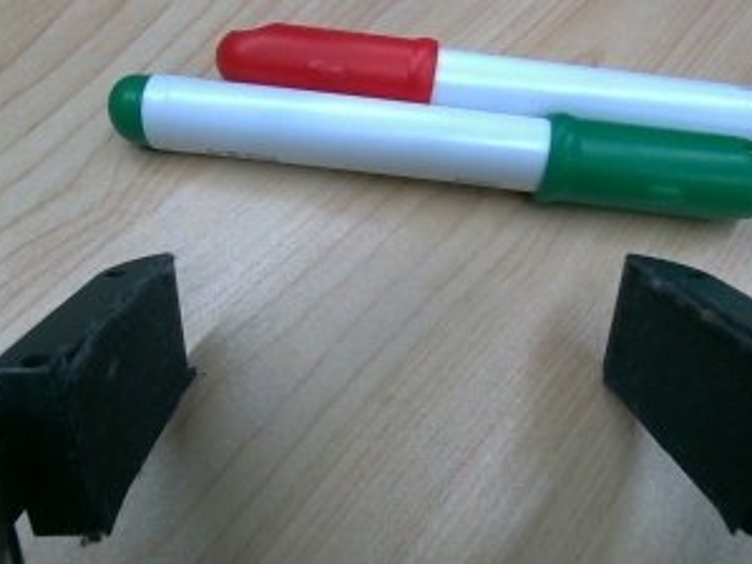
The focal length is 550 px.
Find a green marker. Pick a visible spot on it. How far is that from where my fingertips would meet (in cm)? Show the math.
Where the fingertips would meet: pixel (406, 312), depth ~ 11.2 cm
Green marker: pixel (562, 157), depth ~ 10.3 cm
Ahead = object depth - fingertip depth = 10.3 - 11.2 = -0.9 cm
Right of the fingertips ~ 2.9 cm
Down from the fingertips ~ -2.9 cm
Distance = sqrt(ahead**2 + right**2 + down**2) = sqrt((-0.9)**2 + 2.9**2 + (-2.9)**2) = 4.2 cm
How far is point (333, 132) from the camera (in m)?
0.107
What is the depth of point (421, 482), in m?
0.093
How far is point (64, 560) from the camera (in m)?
0.087
